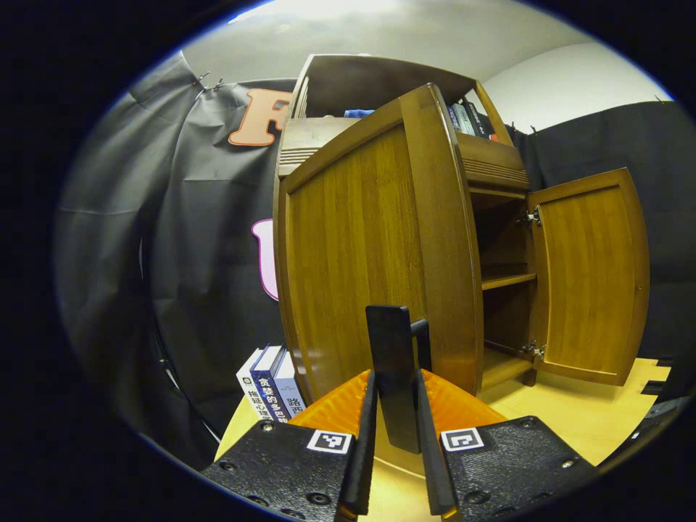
Question: How far does the camera sit from the surface at 504,345 in cm? Return JSON.
Answer: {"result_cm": 54.2}

Question: How far does the camera sit from the surface at 463,198 in cm? Return JSON.
Answer: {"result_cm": 11.9}

Question: How far does the camera sit from the surface at 228,145 in cm? Return JSON.
Answer: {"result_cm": 60.5}

